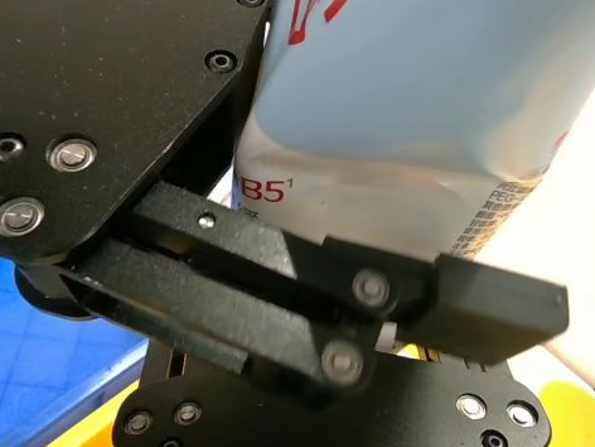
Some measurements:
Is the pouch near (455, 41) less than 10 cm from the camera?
yes

